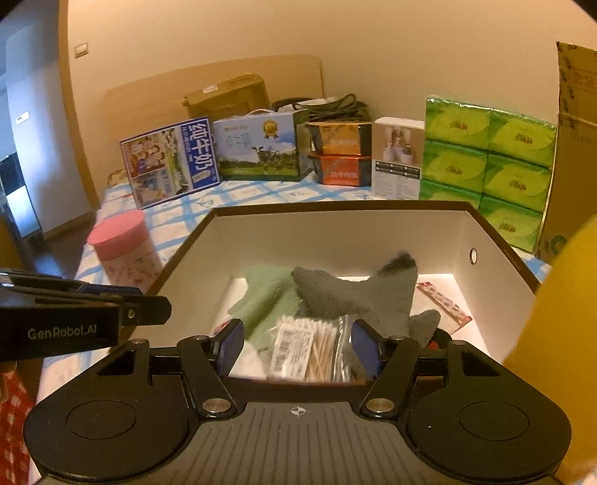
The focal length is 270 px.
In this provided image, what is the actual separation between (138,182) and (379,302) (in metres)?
0.727

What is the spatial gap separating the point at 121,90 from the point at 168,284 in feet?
4.912

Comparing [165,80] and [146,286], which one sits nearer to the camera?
[146,286]

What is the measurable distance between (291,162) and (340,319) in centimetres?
60.6

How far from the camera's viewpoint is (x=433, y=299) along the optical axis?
33.6cm

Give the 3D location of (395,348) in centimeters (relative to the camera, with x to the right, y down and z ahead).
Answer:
(3.4, 3.2, 9.0)

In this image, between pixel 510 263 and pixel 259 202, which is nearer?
pixel 510 263

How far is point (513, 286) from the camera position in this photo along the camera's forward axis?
21.1cm

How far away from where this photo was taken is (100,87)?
3.388 ft

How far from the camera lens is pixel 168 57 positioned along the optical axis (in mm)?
1138

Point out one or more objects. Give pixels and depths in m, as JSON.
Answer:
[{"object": "grey cloth", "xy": [358, 295], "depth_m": 0.285}, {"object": "pink-lidded canister", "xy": [125, 246], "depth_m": 0.298}, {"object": "green cloth", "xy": [267, 295], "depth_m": 0.299}, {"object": "white-lined open box", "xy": [336, 239], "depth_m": 0.360}]

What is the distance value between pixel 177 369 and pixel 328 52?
1893mm

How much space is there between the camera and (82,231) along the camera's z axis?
202.6 cm

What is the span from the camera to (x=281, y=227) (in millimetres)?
357

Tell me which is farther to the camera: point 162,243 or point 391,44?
point 391,44

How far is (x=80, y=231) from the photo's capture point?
2052mm

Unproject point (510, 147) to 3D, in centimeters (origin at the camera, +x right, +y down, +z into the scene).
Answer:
(37.3, -19.4, 35.6)

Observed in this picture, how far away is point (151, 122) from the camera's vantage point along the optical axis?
124.4cm
